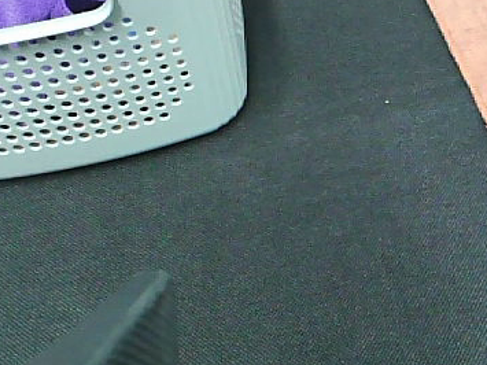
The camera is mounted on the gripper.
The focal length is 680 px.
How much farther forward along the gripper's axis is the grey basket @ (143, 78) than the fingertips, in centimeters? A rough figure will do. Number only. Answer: 30
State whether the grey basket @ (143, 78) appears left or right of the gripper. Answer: left
